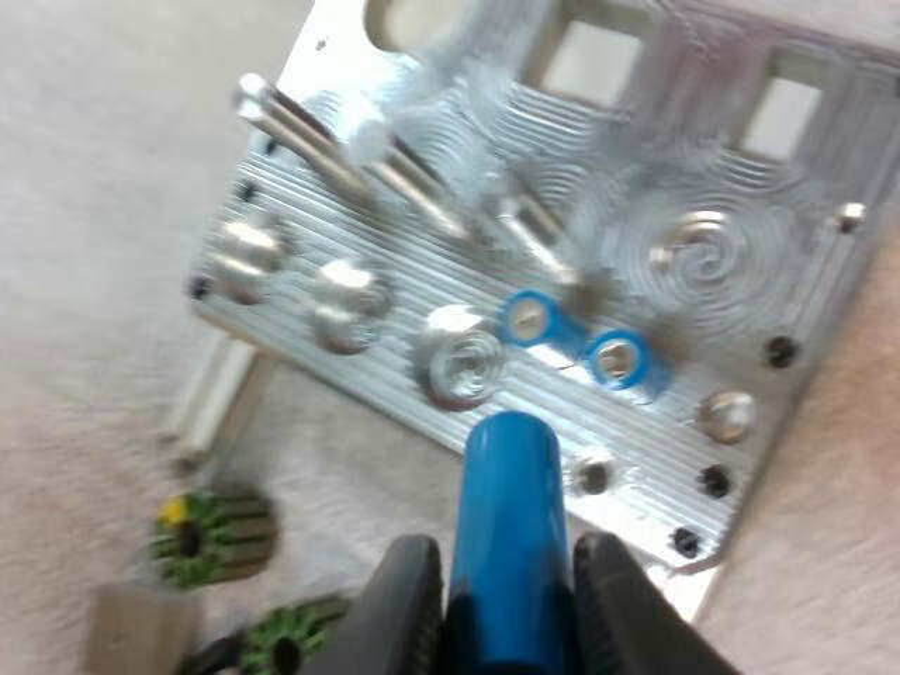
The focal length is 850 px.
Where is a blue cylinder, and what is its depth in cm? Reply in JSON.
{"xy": [623, 362], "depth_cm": 25.1}
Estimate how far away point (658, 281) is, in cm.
29.7
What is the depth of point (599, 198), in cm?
30.9
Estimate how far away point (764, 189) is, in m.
0.290
